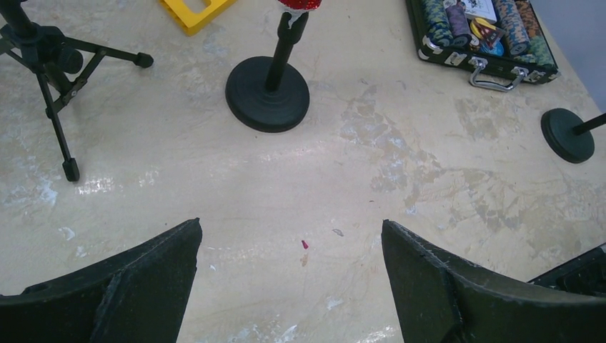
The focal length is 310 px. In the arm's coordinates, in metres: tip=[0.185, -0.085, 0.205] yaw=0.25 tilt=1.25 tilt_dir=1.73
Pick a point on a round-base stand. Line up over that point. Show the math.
Round-base stand: at (272, 111)
Going straight down, the gripper lands at: (245, 267)
Offset right in the image ≈ 0.017 m
Offset up in the image ≈ 0.184 m
Image right, in the arm's axes = (cos(yaw), sin(yaw)) = (cos(0.25), sin(0.25)) = (0.969, 0.247)
Image up, in the arm's axes = (-sin(yaw), cos(yaw)) = (-0.247, 0.969)
Move = offset right × image right + offset up × image up = 0.017 × (0.969, 0.247) + 0.184 × (-0.247, 0.969) = (-0.029, 0.182) m
New position = tip + move = (0.185, -0.085) + (-0.029, 0.182) = (0.156, 0.097) m
Distance to move = √((-0.029)² + 0.182²) = 0.184 m
Already lined up (within 0.02 m)? 0.184 ≥ 0.02, so no
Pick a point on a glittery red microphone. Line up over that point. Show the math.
Glittery red microphone: at (266, 88)
Going straight down, the gripper lands at: (245, 267)
Offset right in the image ≈ 0.007 m
Offset up in the image ≈ 0.214 m
Image right, in the arm's axes = (cos(yaw), sin(yaw)) = (cos(0.25), sin(0.25)) = (0.969, 0.247)
Image up, in the arm's axes = (-sin(yaw), cos(yaw)) = (-0.247, 0.969)
Move = offset right × image right + offset up × image up = 0.007 × (0.969, 0.247) + 0.214 × (-0.247, 0.969) = (-0.046, 0.209) m
New position = tip + move = (0.185, -0.085) + (-0.046, 0.209) = (0.139, 0.124) m
Distance to move = √((-0.046)² + 0.209²) = 0.214 m
Already lined up (within 0.02 m)? 0.214 ≥ 0.02, so no
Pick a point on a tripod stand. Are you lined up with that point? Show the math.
Tripod stand: at (51, 57)
Going straight down, the gripper lands at: (245, 267)
Offset right in the image ≈ -0.185 m
Offset up in the image ≈ 0.157 m
Image right, in the arm's axes = (cos(yaw), sin(yaw)) = (cos(0.25), sin(0.25)) = (0.969, 0.247)
Image up, in the arm's axes = (-sin(yaw), cos(yaw)) = (-0.247, 0.969)
Move = offset right × image right + offset up × image up = -0.185 × (0.969, 0.247) + 0.157 × (-0.247, 0.969) = (-0.218, 0.106) m
New position = tip + move = (0.185, -0.085) + (-0.218, 0.106) = (-0.033, 0.021) m
Distance to move = √((-0.218)² + 0.106²) = 0.242 m
Lined up (within 0.02 m)? 0.242 ≥ 0.02, so no
